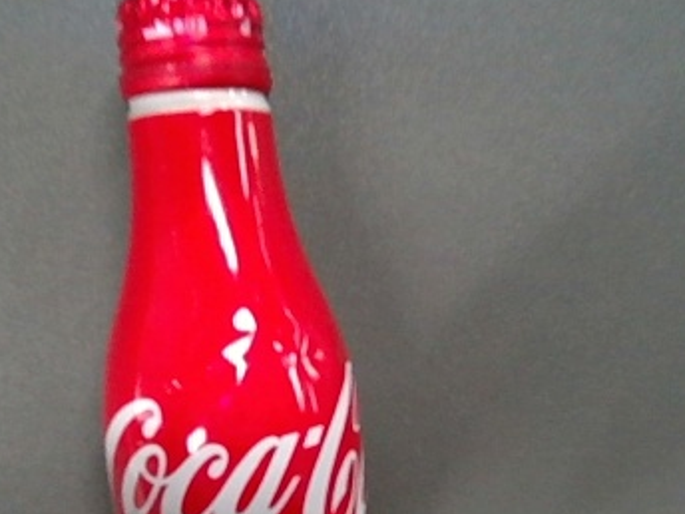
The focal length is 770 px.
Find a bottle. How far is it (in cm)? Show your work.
Pixel: (237, 435)
Edges: (105, 429), (357, 411)
Size in the image = sqrt((357 - 105)^2 + (429 - 411)^2) = 253 px
True size: about 4.6 cm
Distance = focal length * true size / size in the image = 770 * 4.6 / 253 = 14.0 cm
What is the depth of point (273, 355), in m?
0.13
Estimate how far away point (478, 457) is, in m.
0.19
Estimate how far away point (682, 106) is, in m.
0.19
